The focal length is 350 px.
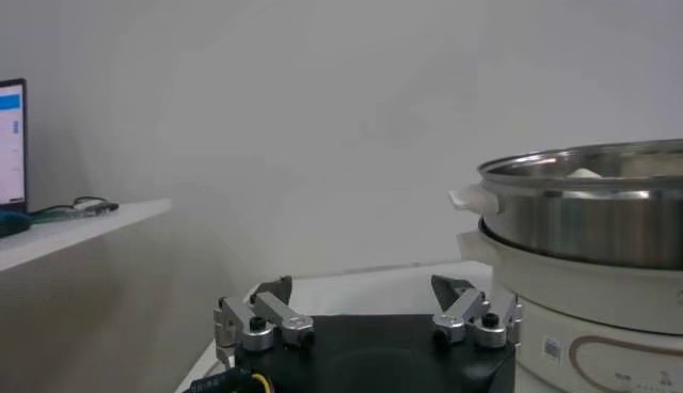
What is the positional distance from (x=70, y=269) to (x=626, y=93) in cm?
118.3

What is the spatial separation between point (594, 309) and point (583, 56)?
0.55 metres

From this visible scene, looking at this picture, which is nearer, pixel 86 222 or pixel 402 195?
pixel 86 222

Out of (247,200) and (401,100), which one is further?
(247,200)

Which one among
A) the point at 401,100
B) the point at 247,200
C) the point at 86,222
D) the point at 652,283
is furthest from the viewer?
the point at 247,200

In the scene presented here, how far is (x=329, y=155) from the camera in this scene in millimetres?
693

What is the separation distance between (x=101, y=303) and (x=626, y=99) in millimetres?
1152

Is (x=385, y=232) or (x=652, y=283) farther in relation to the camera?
(x=385, y=232)

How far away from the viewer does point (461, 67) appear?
2.136ft

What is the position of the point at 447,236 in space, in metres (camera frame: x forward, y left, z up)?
(0.715, -0.210, -0.075)

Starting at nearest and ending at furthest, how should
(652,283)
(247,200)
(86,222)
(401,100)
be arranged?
1. (652,283)
2. (86,222)
3. (401,100)
4. (247,200)

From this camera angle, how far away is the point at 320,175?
0.70 m

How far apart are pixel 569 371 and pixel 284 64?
0.63 m

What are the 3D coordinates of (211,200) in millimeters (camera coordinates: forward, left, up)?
(719, 274, -1)

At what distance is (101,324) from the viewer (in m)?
0.78

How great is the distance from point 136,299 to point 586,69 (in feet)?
3.36

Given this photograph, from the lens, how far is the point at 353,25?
645 millimetres

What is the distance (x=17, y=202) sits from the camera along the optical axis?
602 millimetres

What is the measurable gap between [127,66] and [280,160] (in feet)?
1.14

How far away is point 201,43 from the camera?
2.176 ft

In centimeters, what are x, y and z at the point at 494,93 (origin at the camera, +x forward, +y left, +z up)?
(65.7, -28.2, 20.0)

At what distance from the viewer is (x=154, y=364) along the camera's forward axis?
2.610 feet

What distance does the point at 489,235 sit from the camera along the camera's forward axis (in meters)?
0.38
